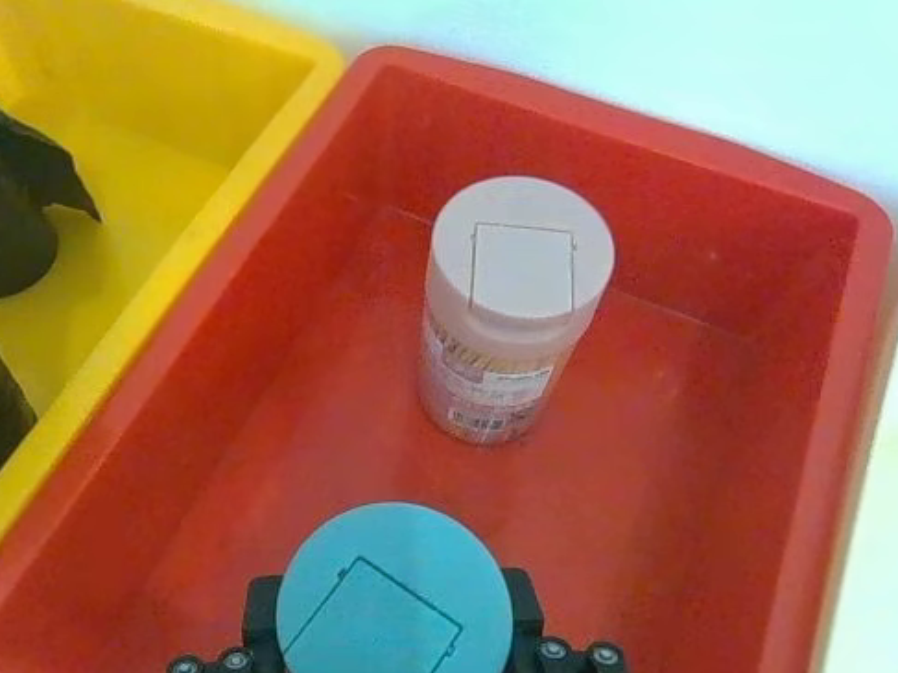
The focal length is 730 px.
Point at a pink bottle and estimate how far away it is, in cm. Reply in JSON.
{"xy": [524, 255], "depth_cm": 19.5}
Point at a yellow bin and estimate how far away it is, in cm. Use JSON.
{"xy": [176, 98], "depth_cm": 29.9}
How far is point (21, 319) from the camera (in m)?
0.288
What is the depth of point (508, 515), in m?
0.251
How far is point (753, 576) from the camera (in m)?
0.183
